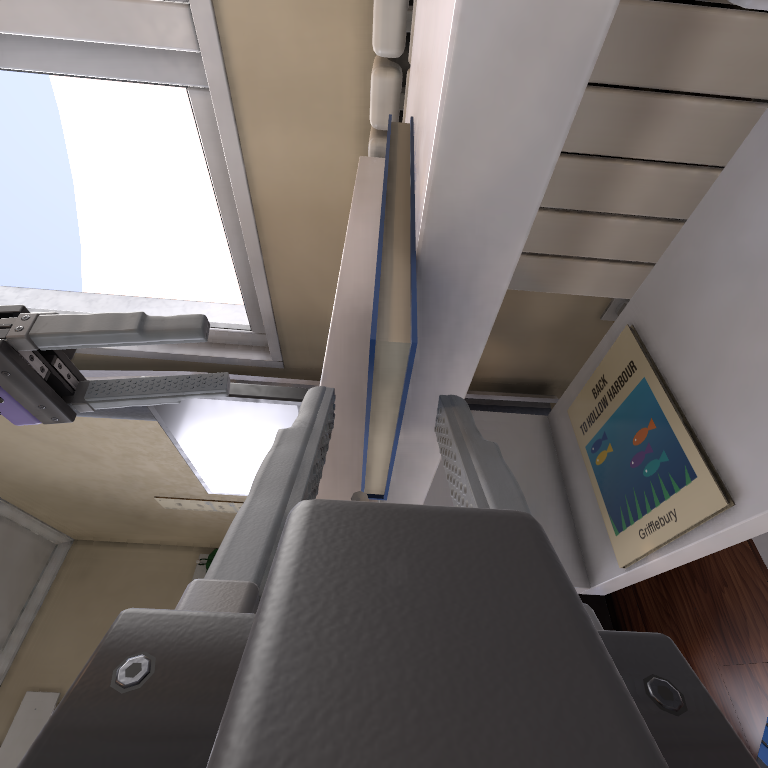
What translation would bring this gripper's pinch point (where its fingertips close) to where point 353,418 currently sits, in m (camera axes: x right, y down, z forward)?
(-0.023, 0.014, 0.119)

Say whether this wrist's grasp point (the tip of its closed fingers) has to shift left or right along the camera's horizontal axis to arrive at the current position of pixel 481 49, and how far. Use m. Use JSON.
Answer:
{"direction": "right", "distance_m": 0.025}

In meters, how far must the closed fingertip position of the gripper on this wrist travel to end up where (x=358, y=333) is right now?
0.18

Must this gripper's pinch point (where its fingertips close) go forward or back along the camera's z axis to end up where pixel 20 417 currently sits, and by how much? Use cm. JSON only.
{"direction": "forward", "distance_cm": 11.2}

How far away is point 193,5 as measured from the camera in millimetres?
524

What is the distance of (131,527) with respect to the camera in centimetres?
230.4

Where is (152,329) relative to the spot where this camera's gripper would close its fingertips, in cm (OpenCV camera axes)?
(-14.7, -4.5, 8.4)

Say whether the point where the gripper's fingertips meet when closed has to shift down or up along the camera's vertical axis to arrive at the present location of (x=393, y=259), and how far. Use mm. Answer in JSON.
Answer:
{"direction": "up", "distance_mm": 60}

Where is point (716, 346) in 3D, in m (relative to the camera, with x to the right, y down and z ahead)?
(0.330, -0.037, 0.397)

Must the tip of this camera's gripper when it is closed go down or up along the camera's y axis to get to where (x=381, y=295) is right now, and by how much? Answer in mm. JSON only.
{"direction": "up", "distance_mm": 42}

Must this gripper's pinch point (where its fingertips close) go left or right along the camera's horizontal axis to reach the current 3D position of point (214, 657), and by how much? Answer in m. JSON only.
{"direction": "left", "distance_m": 0.023}

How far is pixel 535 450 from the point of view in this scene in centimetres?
71.3

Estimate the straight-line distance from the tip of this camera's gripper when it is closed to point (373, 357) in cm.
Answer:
4.1

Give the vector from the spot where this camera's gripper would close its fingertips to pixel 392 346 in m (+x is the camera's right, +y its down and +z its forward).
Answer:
(0.002, -0.023, -0.037)

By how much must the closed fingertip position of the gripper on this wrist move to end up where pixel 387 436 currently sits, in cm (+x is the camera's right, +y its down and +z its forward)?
(0.1, 1.3, 0.9)

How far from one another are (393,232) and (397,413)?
0.251 feet

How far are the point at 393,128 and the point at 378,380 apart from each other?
0.18m

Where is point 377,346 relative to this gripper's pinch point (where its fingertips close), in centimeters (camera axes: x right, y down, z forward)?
(-0.3, -2.3, -3.6)

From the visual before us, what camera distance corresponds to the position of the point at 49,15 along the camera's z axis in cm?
54.3
